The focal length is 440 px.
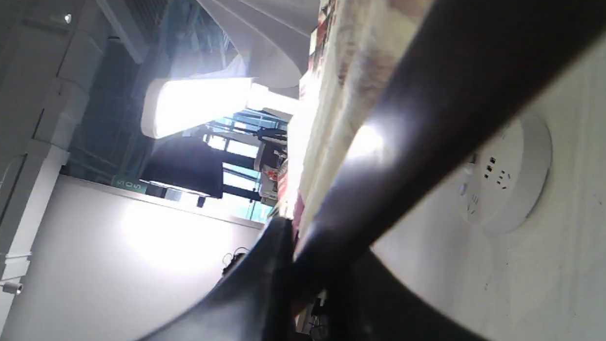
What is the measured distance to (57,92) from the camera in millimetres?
3937

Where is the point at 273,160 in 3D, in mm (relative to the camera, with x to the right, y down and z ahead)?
(-237, -80, 3524)

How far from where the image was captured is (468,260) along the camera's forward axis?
562 mm

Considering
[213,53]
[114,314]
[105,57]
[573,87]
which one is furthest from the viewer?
[213,53]

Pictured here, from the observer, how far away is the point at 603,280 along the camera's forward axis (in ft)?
1.141

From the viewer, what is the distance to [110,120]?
489.7 centimetres

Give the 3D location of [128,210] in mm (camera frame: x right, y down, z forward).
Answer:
(-1595, 360, 4115)

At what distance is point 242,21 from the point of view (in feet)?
7.020

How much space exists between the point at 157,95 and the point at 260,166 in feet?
10.754

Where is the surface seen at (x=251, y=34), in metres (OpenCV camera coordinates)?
(-0.269, -0.707, 2.268)

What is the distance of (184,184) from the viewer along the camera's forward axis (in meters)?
3.860

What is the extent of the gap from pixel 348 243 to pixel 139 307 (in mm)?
4052

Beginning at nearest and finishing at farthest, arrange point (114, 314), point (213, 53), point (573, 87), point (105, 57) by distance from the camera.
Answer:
point (573, 87) < point (114, 314) < point (105, 57) < point (213, 53)

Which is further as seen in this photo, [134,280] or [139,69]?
[139,69]

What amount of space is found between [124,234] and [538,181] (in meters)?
3.984

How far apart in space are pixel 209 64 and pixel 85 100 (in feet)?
7.371

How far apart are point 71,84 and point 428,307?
14.677 ft

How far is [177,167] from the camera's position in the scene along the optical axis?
4014 mm

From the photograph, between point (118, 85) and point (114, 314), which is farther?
point (118, 85)

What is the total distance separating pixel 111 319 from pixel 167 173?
4.068ft

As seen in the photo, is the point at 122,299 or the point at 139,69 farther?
the point at 139,69

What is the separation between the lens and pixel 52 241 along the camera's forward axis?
383.1 cm

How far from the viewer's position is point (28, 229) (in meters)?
3.807
